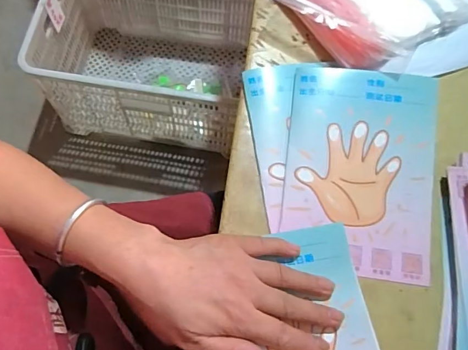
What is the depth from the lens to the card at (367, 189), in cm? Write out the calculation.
Edge pixels: (360, 70), (361, 278)
True size parallel to the image plane ≈ 20.7 cm
Size in the image = sqrt((361 - 360)^2 + (278 - 70)^2) = 208 px
Focal length ≈ 410 px
Depth = focal length * true size / size in the image = 410 * 20.7 / 208 = 40.8 cm
